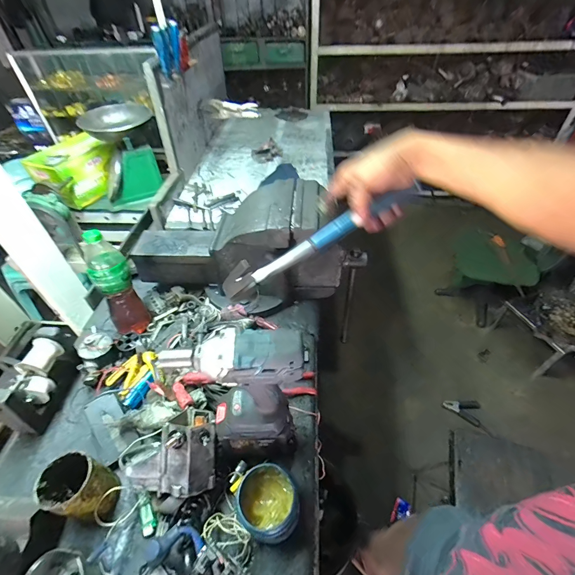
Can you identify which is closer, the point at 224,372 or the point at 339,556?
the point at 224,372

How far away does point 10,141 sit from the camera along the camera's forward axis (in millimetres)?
1700

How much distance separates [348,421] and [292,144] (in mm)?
1393

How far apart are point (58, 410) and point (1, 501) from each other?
0.207 meters

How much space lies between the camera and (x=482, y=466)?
0.865 metres

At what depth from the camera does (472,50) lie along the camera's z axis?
2141 millimetres

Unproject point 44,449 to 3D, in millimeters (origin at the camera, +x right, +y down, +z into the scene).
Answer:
(-461, 308, 597)

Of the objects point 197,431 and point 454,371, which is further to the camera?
point 454,371

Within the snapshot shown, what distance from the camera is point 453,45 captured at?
2.141m

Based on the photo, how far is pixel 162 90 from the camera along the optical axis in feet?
3.287

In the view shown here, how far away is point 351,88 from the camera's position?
2480mm

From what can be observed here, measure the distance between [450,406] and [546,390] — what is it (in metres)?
0.515

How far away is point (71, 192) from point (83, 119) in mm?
276

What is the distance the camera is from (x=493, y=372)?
166.9 cm

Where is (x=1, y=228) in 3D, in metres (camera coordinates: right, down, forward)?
(-0.659, -0.136, 0.724)

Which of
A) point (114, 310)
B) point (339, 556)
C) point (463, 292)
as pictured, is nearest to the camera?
point (114, 310)

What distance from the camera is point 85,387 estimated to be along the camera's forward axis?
0.666m

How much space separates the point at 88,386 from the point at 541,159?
32.21 inches

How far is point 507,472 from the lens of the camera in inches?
34.58

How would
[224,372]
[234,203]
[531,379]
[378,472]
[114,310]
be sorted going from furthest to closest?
[531,379] → [378,472] → [234,203] → [114,310] → [224,372]

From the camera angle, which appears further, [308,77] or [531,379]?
[308,77]

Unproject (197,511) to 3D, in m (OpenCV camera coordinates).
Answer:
(-0.141, 0.351, 0.494)

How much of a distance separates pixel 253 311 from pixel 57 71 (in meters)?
1.482
